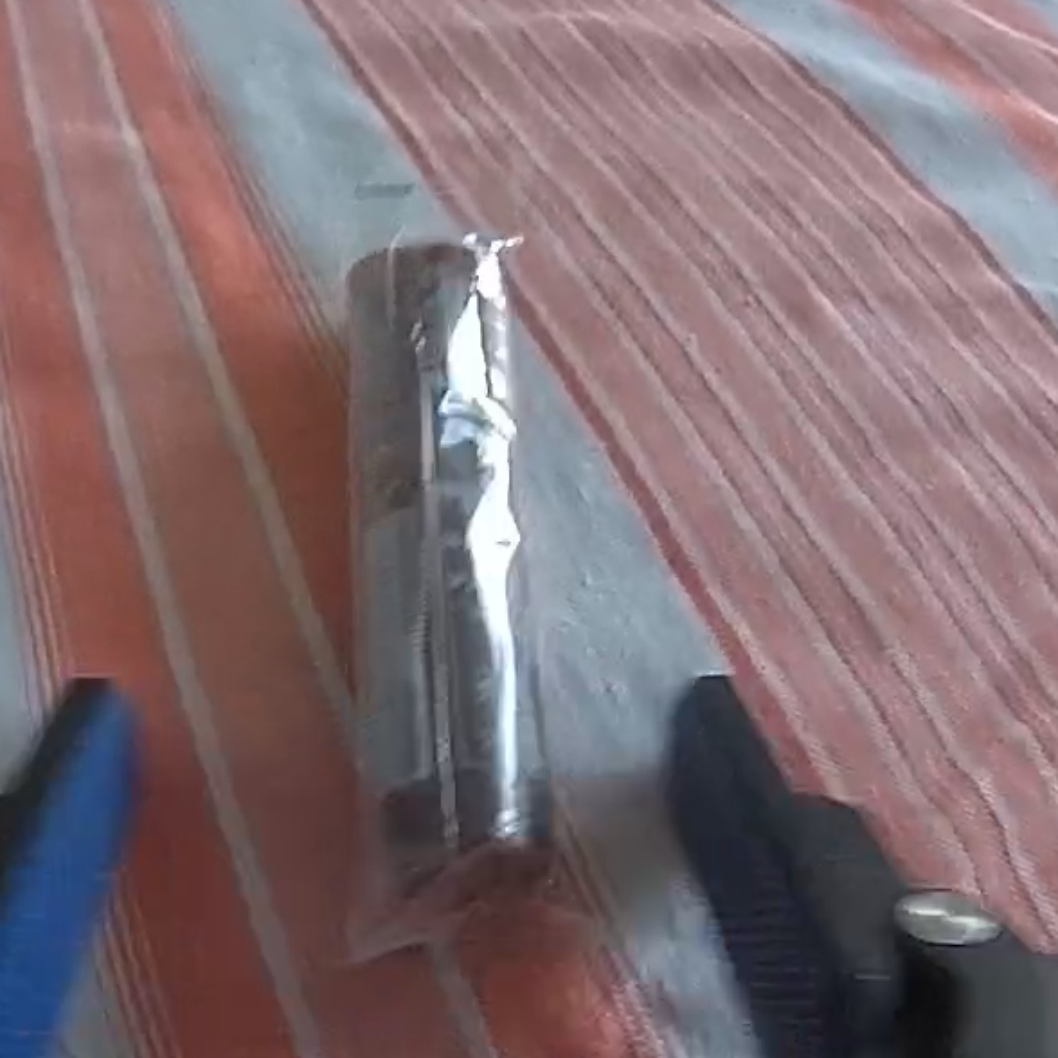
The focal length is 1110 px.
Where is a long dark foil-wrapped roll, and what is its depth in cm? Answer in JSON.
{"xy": [450, 731], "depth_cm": 11.0}
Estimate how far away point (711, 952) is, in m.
0.11
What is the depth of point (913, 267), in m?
0.17
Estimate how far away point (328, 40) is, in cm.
22.3
